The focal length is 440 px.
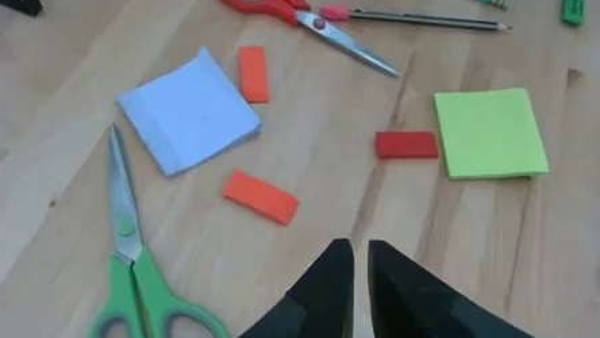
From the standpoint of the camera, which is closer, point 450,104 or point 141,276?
point 141,276

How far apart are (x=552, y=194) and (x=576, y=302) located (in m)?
0.083

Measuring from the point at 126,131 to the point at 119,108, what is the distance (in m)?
0.020

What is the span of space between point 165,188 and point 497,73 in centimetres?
29.4

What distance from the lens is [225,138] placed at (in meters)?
0.316

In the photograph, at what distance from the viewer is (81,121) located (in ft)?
1.040

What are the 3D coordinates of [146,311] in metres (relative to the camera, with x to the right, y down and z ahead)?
(-0.090, 0.084, 0.258)

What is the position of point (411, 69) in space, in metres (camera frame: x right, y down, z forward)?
(0.095, -0.084, 0.371)

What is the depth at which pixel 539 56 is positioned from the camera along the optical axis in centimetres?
39.6

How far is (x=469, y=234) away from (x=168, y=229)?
0.688 feet

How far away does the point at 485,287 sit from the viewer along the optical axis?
0.961 feet

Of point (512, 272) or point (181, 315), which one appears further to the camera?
point (512, 272)

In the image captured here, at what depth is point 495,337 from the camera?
0.191 feet

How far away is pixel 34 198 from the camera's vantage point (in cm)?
28.9

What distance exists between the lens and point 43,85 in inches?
12.82

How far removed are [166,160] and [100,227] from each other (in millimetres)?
61

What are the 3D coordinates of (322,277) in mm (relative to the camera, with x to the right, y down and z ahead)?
(4, 21, 82)

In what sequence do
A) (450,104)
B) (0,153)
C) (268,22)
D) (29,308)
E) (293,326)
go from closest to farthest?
1. (293,326)
2. (29,308)
3. (0,153)
4. (450,104)
5. (268,22)

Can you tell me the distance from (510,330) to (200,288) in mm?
238

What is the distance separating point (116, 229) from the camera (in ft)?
0.924

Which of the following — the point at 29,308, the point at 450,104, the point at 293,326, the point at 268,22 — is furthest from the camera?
the point at 268,22

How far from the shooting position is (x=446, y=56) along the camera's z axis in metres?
0.382

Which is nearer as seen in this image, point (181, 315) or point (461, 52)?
point (181, 315)
